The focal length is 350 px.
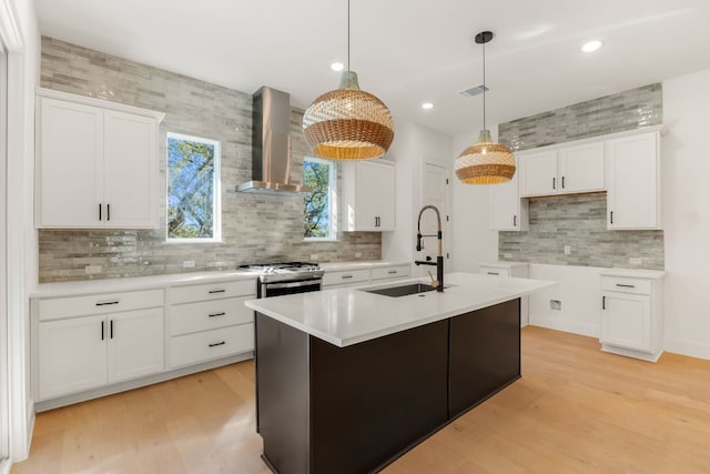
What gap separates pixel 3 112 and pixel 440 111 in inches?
171

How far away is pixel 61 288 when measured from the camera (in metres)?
2.70

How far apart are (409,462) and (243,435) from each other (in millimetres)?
1080

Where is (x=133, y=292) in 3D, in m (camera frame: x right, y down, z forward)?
(-1.81, 0.45, 2.88)

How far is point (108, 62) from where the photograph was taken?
129 inches

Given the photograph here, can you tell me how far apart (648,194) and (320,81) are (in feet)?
12.3

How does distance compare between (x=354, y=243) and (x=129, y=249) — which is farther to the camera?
(x=354, y=243)

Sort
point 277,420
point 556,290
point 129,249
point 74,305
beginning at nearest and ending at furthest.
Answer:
point 277,420
point 74,305
point 129,249
point 556,290

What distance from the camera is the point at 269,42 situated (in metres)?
3.10

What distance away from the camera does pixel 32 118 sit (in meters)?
2.54

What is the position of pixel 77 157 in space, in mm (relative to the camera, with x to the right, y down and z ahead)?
(-2223, -639, 2816)

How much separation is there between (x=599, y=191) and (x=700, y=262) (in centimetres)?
120

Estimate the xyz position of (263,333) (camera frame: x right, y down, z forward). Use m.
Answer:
(-0.54, 0.57, 2.09)

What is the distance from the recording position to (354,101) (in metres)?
1.79

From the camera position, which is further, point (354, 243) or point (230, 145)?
point (354, 243)

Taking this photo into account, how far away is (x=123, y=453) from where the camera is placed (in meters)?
2.11

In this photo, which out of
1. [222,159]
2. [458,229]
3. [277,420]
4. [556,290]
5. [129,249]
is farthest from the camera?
[458,229]

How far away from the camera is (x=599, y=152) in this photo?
4.12m

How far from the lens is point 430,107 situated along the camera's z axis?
4629 mm

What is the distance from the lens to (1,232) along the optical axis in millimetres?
2006

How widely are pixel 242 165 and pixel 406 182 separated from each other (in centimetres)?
237

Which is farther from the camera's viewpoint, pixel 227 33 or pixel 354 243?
pixel 354 243

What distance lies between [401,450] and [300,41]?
322cm
